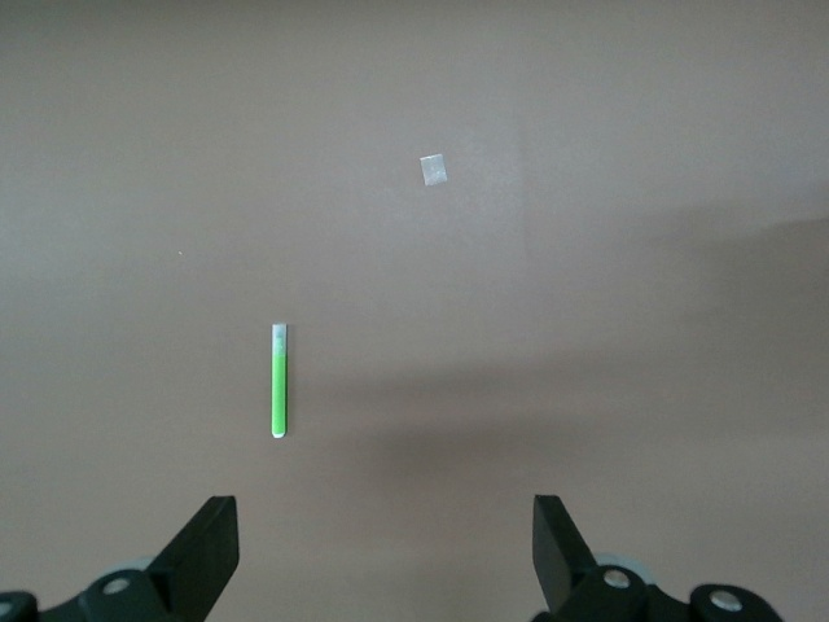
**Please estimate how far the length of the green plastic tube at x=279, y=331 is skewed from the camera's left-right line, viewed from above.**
88 deg

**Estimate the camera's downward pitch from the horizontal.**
81 deg

